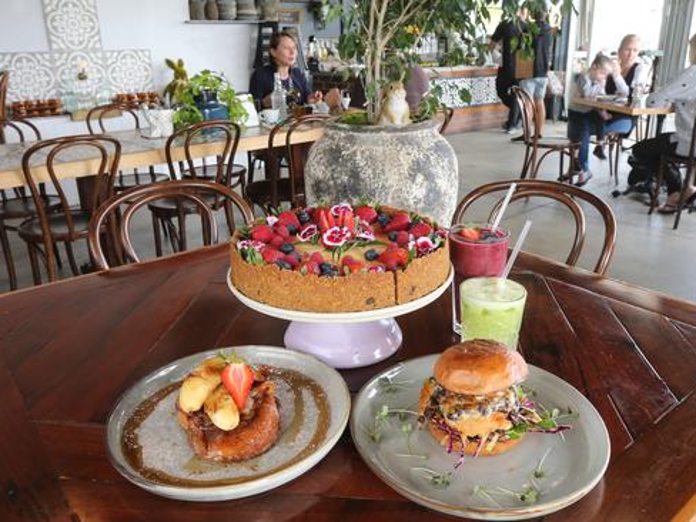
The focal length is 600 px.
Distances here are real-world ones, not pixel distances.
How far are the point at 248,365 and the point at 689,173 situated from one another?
425 cm

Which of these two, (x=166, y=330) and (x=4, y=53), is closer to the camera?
(x=166, y=330)

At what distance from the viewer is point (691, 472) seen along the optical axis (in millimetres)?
750

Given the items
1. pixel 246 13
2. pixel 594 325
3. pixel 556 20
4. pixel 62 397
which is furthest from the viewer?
pixel 246 13

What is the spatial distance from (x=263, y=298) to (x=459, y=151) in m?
6.13

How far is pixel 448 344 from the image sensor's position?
1109mm

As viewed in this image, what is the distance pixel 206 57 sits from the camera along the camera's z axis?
5656 mm

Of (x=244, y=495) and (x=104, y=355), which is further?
(x=104, y=355)

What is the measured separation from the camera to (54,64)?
16.2 feet

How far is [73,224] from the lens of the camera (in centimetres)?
278

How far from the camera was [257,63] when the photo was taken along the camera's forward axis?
585 cm

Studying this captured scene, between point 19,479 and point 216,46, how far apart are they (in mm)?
5486

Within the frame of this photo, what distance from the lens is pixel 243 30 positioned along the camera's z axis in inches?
228

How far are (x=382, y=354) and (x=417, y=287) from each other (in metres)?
0.13

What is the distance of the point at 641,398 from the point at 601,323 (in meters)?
0.27

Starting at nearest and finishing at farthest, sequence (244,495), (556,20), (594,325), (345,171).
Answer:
(244,495)
(594,325)
(345,171)
(556,20)

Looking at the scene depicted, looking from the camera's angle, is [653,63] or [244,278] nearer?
[244,278]

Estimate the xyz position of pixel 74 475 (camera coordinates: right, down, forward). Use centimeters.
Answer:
(-35, 28, 78)

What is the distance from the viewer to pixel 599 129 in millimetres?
5306

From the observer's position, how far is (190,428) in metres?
0.78

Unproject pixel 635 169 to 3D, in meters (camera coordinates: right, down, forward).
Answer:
(2.43, -0.78, 5.01)

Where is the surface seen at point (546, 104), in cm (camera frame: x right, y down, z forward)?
(302, -237, 900)

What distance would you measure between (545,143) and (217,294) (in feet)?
13.0
